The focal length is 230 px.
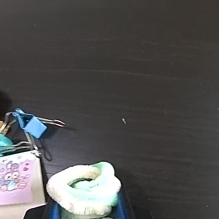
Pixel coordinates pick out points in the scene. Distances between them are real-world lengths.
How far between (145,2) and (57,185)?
0.184 m

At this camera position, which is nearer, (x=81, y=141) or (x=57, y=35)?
(x=81, y=141)

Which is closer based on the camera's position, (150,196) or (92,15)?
(150,196)

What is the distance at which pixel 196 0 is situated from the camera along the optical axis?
0.658 ft

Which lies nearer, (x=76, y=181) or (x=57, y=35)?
(x=76, y=181)

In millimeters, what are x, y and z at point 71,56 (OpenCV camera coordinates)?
(-31, -44, 183)

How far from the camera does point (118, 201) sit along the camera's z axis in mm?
98

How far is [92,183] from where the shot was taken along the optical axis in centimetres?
10.6

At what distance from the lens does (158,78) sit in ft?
0.555

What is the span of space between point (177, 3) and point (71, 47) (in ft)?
0.374

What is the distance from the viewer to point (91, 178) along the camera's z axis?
11.6cm

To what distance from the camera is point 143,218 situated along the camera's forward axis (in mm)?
86

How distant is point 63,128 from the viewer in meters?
0.160

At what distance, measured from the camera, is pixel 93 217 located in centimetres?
9.9

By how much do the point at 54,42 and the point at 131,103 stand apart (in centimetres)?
8.9

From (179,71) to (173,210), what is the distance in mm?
103

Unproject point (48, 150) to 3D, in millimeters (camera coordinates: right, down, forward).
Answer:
(-43, 29, 154)
